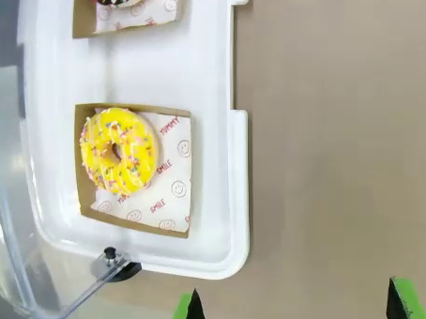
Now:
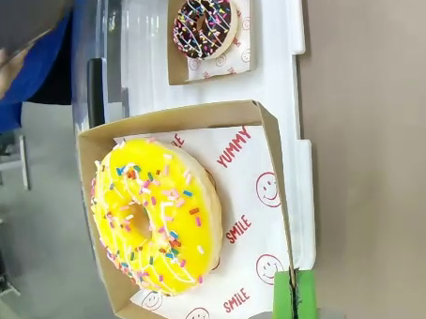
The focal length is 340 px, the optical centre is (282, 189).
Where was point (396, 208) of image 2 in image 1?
[343, 195]
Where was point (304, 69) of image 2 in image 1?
[242, 22]
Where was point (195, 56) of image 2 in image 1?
[107, 3]
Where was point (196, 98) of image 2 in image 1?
[104, 55]
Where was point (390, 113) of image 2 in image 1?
[345, 85]
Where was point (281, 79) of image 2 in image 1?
[213, 34]
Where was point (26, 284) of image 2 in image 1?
out of view
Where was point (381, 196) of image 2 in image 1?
[327, 180]
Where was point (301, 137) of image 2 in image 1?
[232, 106]
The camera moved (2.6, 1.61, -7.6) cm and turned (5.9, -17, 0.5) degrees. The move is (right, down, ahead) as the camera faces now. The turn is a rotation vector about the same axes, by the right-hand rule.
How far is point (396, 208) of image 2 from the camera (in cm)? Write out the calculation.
Same point in image 1: (343, 195)
Lens distortion: too large to triangulate
Depth by eye ≈ 38.0 cm
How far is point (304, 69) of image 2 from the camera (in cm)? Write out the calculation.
Same point in image 1: (242, 22)
Lens distortion: too large to triangulate
Depth by eye ≈ 39.1 cm
